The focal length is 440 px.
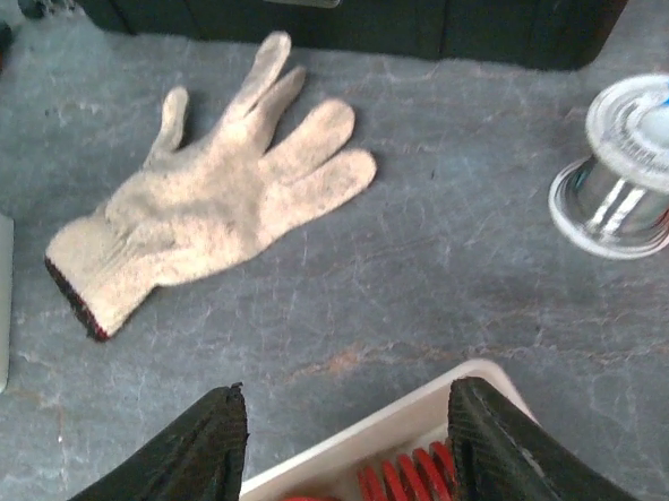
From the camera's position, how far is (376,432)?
14.6 centimetres

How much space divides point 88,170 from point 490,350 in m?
0.279

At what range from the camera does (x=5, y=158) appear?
315 millimetres

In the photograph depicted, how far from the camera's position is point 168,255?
23.4 cm

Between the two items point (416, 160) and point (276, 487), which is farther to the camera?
point (416, 160)

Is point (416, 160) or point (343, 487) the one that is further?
point (416, 160)

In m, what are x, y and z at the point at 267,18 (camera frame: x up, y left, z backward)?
(0.161, 0.046, -0.304)

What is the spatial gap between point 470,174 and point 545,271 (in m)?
0.070

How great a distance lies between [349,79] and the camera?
30.5cm

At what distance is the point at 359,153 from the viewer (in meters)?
0.256

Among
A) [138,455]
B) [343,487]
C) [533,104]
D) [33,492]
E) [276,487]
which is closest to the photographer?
[138,455]

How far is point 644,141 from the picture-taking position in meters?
0.185

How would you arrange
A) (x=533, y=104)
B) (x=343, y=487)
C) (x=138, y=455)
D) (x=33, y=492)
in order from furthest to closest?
(x=533, y=104) > (x=33, y=492) > (x=343, y=487) > (x=138, y=455)

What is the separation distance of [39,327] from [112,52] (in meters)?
0.231

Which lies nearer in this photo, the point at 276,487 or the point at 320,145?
the point at 276,487

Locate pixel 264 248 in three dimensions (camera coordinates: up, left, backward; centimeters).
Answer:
(0.1, 4.0, -25.1)

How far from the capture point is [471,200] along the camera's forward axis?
25.0 centimetres

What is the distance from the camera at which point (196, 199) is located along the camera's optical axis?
9.74 inches

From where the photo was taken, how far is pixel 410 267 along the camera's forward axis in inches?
9.31

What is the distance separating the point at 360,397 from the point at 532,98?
0.696 ft

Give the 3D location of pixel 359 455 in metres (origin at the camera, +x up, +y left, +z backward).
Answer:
(-0.077, -0.009, -0.165)

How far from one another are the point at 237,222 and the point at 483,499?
0.197m

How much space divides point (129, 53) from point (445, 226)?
0.288 metres
